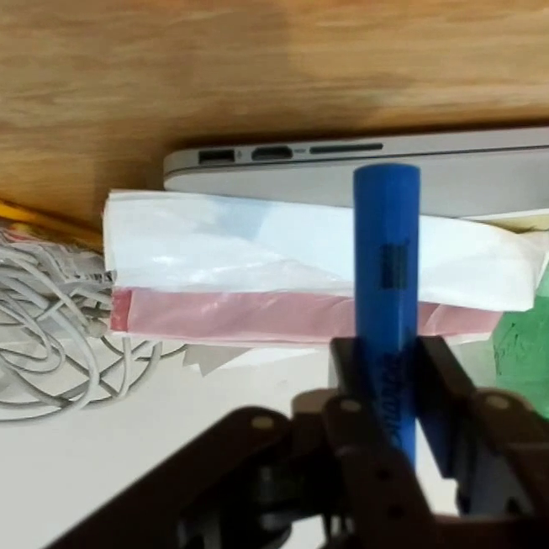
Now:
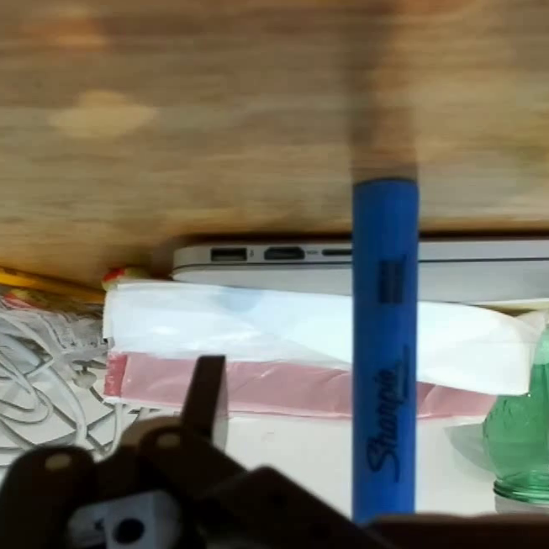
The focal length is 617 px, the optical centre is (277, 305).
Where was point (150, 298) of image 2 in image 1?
[144, 215]
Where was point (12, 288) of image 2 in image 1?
[12, 222]
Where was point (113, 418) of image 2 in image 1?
[122, 364]
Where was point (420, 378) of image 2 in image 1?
[423, 298]
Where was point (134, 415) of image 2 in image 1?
[145, 361]
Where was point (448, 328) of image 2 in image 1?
[449, 244]
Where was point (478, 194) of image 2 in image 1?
[460, 65]
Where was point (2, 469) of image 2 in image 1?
[21, 422]
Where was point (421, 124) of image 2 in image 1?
out of view
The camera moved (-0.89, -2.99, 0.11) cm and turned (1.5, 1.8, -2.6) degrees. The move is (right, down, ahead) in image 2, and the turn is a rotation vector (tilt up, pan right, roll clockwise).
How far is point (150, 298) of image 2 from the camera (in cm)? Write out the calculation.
In image 1: (144, 215)
Lens distortion: small
With the camera's turn undone = (144, 215) rotated by (-1.5, -1.8, 2.6) degrees = (128, 224)
Disparity in y = 224 - 298 = -74 px
Pixels from centre = 224 - 305 = -81 px
Depth = (focal length · move down - pixels from centre · move ahead) / disparity = (617 · (-2.99) - (-81) · 0.11) / (-74) = (-1844.83 - (-8.91)) / (-74) = -1835.92 / (-74) = 24.8 cm
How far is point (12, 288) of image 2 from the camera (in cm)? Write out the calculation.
In image 1: (12, 222)
Lens distortion: small
With the camera's turn undone = (12, 222) rotated by (-1.5, -1.8, 2.6) degrees = (-7, 225)
Disparity in y = 225 - 288 = -63 px
Pixels from centre = 225 - 305 = -80 px
Depth = (focal length · move down - pixels from centre · move ahead) / disparity = (617 · (-2.99) - (-80) · 0.11) / (-63) = (-1844.83 - (-8.8)) / (-63) = -1836.03 / (-63) = 29.1 cm
